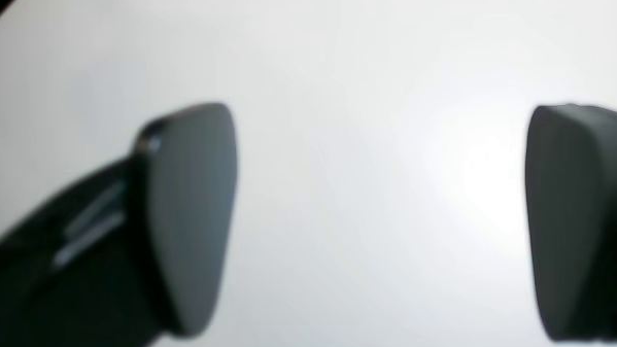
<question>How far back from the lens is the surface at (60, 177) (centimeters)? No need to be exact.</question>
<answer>It's 30 cm away.</answer>
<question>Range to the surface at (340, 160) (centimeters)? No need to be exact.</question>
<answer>Looks like 26 cm.</answer>
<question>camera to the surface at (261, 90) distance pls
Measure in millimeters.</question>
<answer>About 302 mm.</answer>
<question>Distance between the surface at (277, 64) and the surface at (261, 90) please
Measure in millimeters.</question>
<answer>About 19 mm apart.</answer>
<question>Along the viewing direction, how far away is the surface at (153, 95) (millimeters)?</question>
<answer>I'd estimate 320 mm.</answer>
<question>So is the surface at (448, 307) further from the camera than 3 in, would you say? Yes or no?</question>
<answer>Yes</answer>
